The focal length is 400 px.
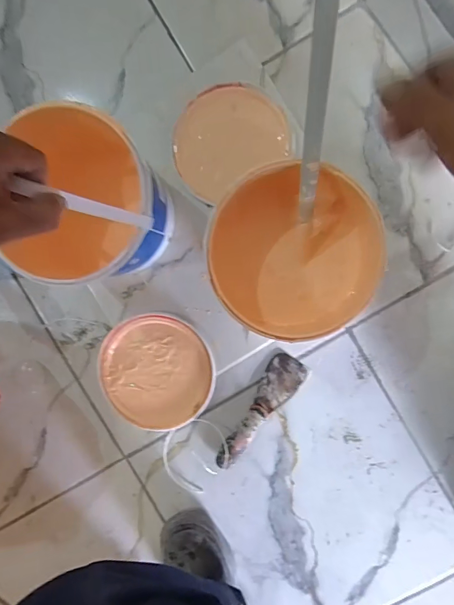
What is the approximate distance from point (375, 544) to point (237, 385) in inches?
12.67

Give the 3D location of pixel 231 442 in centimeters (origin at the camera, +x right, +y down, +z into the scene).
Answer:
(0.7, 20.9, 59.4)

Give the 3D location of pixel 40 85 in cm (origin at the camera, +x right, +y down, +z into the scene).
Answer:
(-28.8, -33.6, 61.4)

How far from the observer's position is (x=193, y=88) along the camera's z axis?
1.950 feet

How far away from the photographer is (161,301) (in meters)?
0.605

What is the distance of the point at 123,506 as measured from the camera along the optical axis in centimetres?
63.5

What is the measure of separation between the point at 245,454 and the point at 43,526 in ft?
1.144

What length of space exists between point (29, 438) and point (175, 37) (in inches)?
25.80

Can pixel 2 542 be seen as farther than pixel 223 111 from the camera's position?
Yes

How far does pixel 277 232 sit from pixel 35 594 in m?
0.401

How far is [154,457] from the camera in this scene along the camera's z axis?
62.7 cm

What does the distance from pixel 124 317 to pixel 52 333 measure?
12.7 cm

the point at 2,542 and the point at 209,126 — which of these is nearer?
the point at 209,126

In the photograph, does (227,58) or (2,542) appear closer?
(227,58)

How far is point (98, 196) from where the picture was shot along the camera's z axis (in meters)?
0.529

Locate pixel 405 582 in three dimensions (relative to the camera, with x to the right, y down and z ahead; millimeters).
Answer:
(272, 428, 607)

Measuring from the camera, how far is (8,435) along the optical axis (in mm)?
633

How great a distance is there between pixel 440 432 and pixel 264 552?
327 millimetres

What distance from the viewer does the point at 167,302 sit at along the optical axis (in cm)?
60.5

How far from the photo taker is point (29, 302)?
628 millimetres

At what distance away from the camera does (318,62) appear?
1.028 ft
